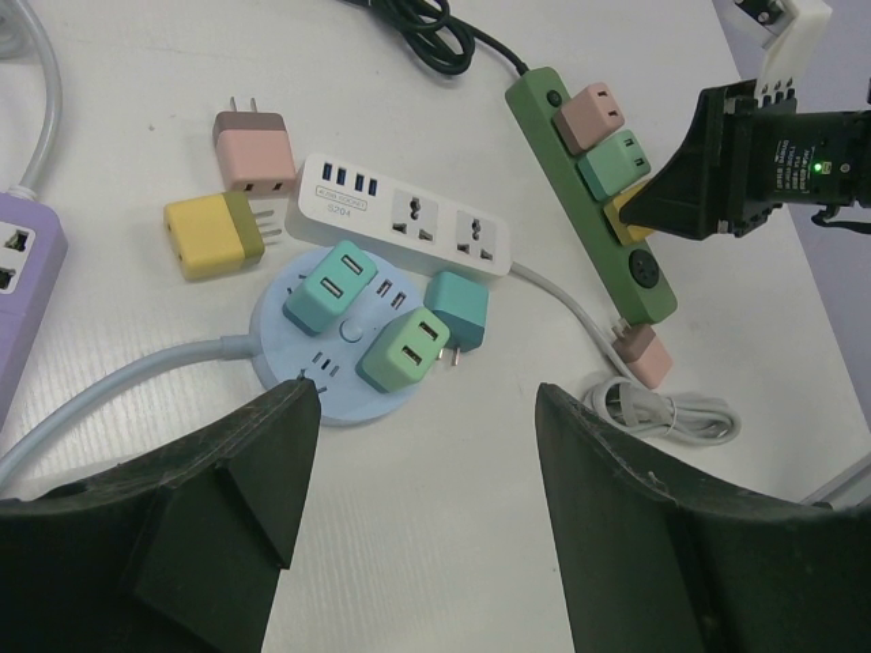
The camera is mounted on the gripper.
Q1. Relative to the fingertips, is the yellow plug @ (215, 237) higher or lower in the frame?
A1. higher

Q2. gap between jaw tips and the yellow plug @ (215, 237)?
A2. 19.9 cm

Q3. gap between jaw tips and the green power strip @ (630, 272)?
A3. 35.4 cm

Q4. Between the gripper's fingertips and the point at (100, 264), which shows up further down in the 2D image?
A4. the gripper's fingertips

